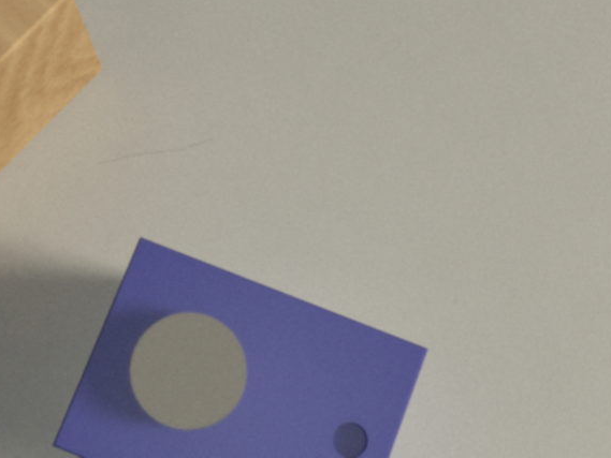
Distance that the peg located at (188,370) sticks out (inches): 0.3
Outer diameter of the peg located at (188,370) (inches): 1.0
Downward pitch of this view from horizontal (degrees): 79
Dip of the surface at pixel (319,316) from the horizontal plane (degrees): 0
